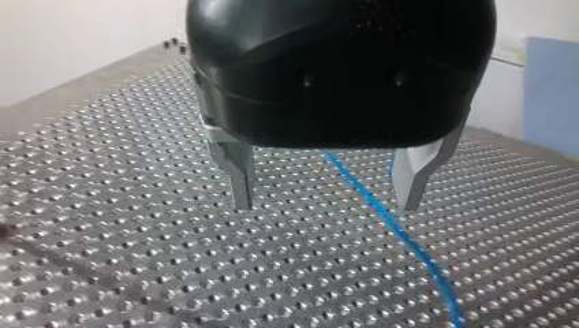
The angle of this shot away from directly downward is 60 deg.
